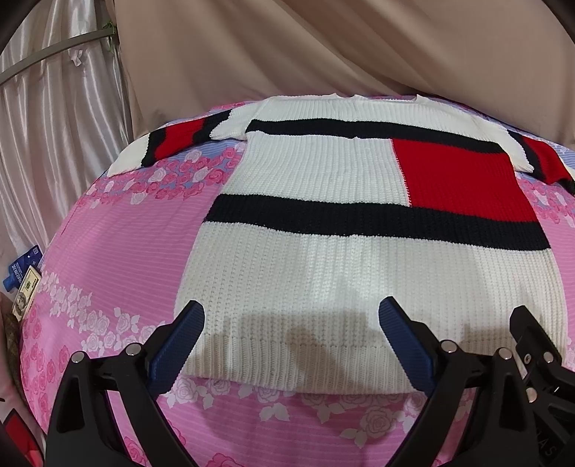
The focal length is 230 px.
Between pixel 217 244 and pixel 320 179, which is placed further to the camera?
pixel 320 179

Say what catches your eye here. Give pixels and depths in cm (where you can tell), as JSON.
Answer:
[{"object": "banknote", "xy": [26, 294]}, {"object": "red block", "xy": [462, 180], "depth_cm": 24.4}, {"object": "pink rose-printed bedsheet", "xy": [116, 261], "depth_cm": 26.2}, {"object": "blue packet", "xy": [25, 265]}, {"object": "beige draped curtain", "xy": [328, 49], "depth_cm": 38.6}]

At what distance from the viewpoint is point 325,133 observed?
0.346 m

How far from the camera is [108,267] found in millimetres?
257

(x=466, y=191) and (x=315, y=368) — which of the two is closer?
(x=315, y=368)

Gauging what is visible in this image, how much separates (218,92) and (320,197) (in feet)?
1.574

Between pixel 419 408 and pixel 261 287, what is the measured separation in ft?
0.554

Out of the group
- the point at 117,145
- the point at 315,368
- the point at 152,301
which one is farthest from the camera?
the point at 117,145

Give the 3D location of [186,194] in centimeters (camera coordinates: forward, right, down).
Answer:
(32.1, -15.3, -6.0)

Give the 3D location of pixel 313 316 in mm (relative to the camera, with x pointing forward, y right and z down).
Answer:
(171, 20, 65)

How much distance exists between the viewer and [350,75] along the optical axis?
1.434 ft

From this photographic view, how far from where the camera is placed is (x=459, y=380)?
0.045 m

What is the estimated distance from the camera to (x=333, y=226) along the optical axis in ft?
0.742

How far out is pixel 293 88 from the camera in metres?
0.498

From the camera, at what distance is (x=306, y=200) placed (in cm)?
25.5

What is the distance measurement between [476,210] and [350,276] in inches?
7.48

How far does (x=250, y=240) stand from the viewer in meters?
0.227

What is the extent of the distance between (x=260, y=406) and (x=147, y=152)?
1.701 feet
